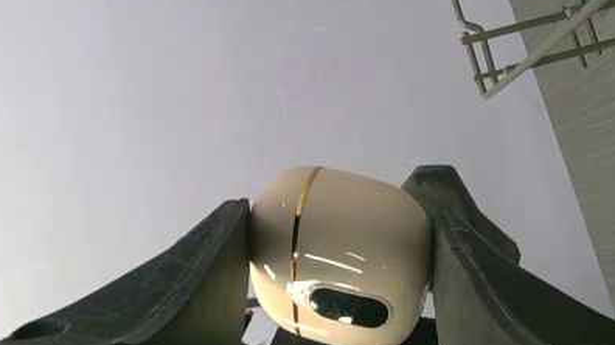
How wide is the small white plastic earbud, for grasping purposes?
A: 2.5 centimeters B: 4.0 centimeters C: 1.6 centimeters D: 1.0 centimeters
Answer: B
